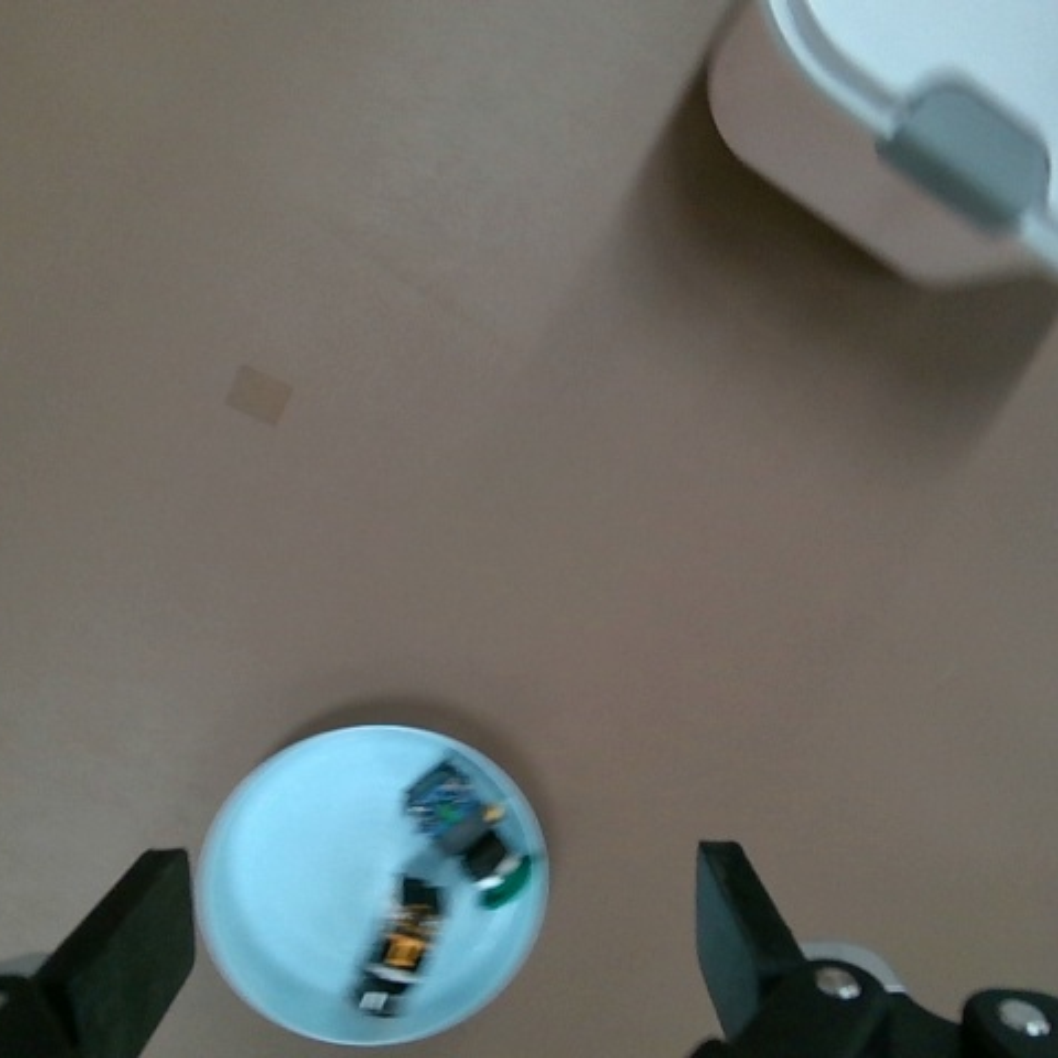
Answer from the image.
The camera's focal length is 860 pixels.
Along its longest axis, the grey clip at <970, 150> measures 6.9 cm.
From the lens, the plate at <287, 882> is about 47.4 cm away.
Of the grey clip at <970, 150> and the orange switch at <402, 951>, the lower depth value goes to the grey clip.
